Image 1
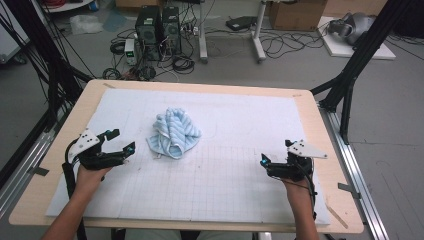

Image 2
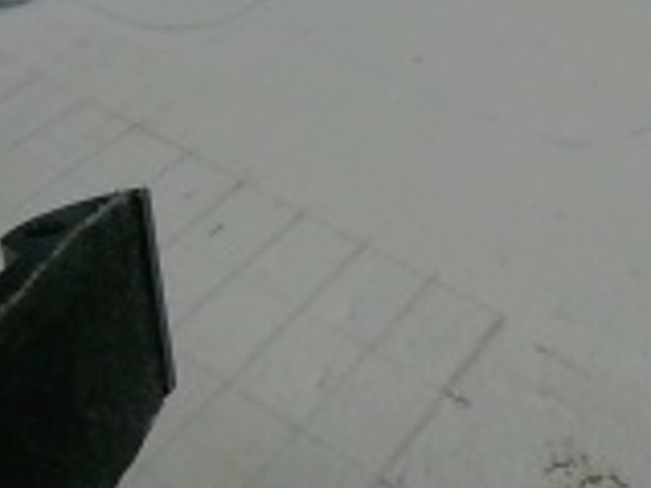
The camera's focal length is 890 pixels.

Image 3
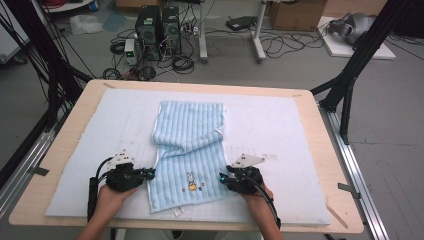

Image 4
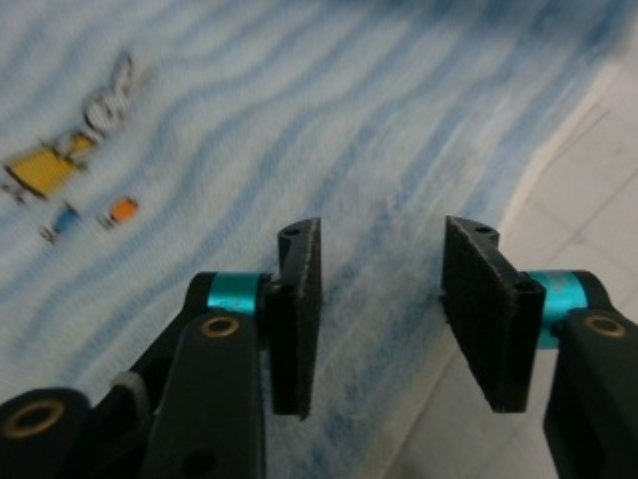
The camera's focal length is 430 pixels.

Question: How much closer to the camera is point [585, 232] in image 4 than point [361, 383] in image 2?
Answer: 7.4 cm

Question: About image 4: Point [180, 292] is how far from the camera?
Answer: roughly 11.7 cm

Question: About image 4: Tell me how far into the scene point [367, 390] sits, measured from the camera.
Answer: roughly 10.0 cm

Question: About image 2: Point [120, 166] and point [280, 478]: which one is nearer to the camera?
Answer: point [280, 478]

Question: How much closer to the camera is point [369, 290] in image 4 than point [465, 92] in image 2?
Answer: 14.5 cm

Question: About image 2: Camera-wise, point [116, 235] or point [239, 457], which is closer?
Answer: point [116, 235]

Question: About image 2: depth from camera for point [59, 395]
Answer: roughly 8.0 cm

